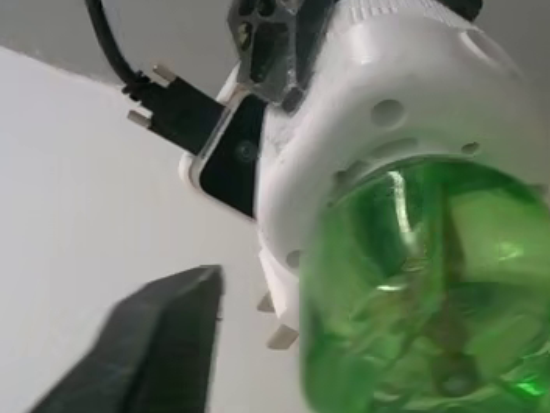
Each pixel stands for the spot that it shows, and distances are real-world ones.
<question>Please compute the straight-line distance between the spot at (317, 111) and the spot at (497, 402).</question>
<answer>5.7cm</answer>
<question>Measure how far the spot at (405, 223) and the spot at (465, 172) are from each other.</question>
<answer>1.6cm</answer>
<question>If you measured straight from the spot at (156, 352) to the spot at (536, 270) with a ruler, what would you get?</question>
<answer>5.2cm</answer>
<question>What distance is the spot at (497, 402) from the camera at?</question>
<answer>9.0cm</answer>
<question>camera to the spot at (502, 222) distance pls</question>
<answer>9.1cm</answer>
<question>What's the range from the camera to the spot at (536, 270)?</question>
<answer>8.3cm</answer>
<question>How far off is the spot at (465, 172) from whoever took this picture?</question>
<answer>10.1cm</answer>
